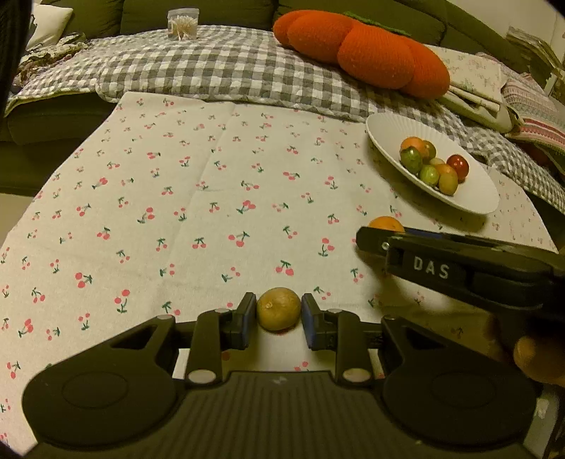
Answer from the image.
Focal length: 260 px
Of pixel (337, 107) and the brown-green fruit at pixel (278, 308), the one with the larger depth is pixel (337, 107).
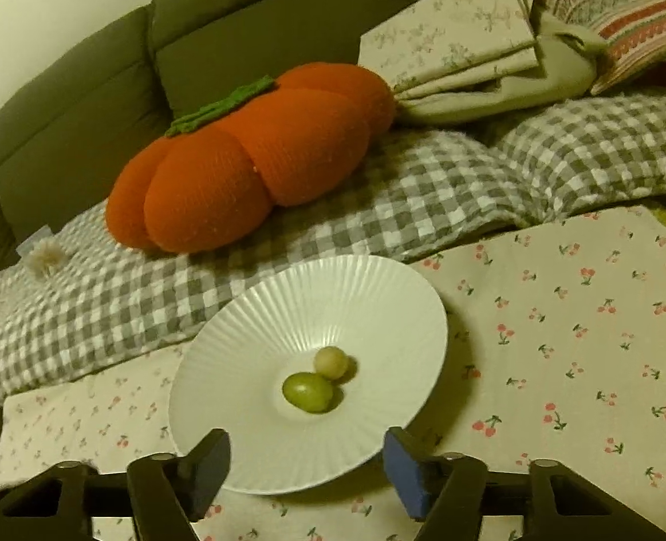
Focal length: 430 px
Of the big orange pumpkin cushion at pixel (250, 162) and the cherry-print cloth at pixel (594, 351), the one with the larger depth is the big orange pumpkin cushion.
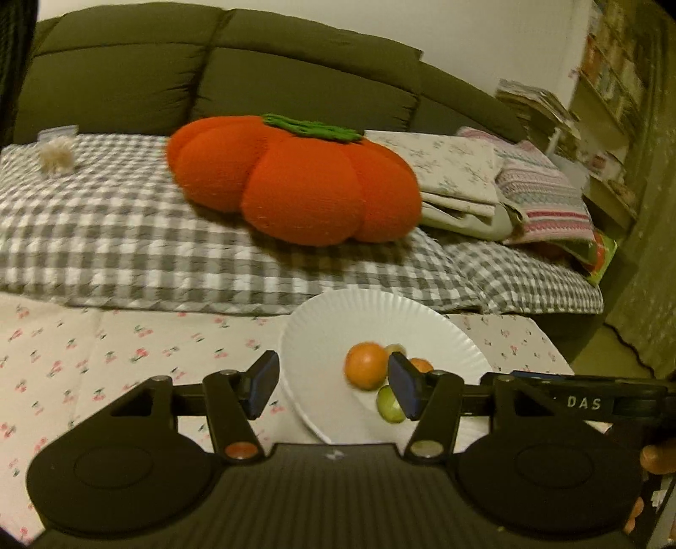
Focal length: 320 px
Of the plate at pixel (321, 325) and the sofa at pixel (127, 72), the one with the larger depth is the sofa.
